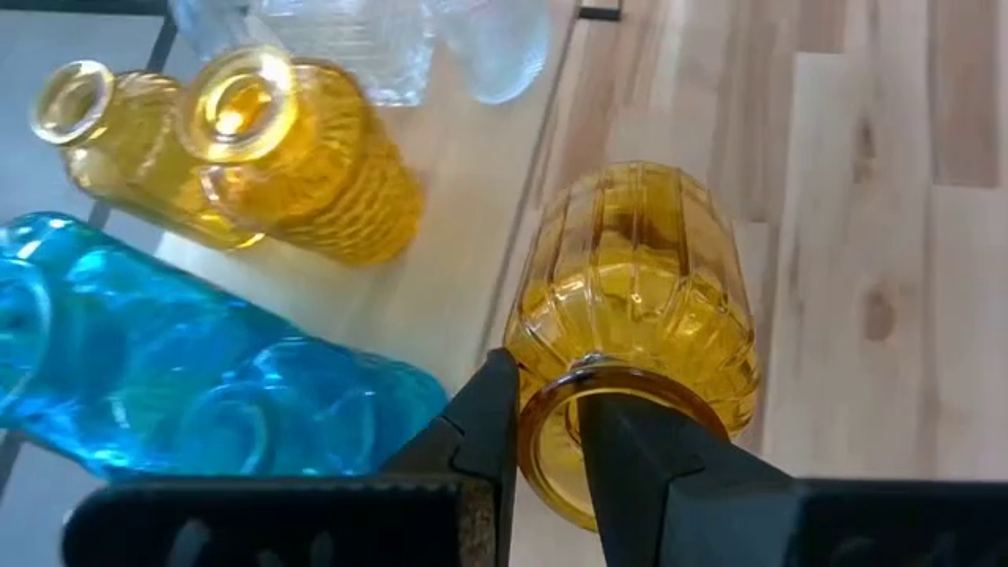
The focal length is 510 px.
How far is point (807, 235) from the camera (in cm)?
36.0
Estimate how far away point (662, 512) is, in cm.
6.1
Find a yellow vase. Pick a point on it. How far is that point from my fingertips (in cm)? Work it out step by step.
Where the fingertips would meet: at (554, 377), depth ≈ 11.0 cm
Yellow vase: at (632, 325), depth ≈ 9.9 cm
Forward = object depth - fingertip depth = 9.9 - 11.0 = -1.1 cm
Right of the fingertips ≈ 1.4 cm
Down from the fingertips ≈ -1.2 cm
Total distance = √(forward² + right² + down²) = √((-1.1)² + 1.4² + (-1.2)²) = 2.1 cm
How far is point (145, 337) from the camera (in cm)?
15.4
